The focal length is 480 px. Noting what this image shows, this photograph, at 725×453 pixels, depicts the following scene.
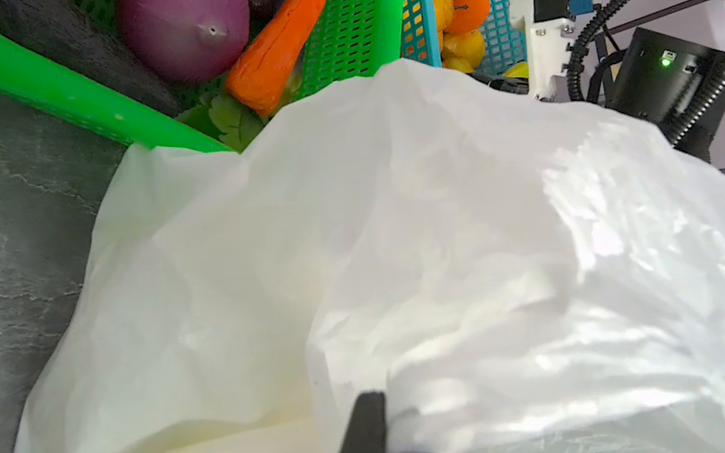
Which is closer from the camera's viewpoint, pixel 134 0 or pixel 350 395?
pixel 350 395

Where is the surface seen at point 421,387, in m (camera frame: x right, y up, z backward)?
(0.011, -0.026, -0.092)

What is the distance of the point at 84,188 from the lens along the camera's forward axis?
26.7cm

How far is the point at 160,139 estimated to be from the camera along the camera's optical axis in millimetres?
198

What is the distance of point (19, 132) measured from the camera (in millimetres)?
245

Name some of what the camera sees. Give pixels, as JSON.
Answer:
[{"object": "white plastic bag", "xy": [536, 280]}]

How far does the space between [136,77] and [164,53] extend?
0.019 m

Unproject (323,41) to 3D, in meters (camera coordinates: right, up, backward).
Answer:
(-0.030, 0.136, -0.363)

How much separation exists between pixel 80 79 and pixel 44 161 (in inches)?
3.84

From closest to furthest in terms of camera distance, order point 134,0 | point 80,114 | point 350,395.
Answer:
point 350,395 → point 80,114 → point 134,0

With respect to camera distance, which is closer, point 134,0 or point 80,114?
point 80,114

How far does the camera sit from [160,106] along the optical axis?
268 millimetres

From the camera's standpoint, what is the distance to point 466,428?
88 mm

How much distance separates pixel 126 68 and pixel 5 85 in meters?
0.094

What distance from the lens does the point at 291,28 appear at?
315mm

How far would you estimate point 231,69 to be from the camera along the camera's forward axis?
294mm

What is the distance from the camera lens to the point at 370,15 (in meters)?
0.345

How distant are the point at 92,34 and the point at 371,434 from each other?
23.8cm
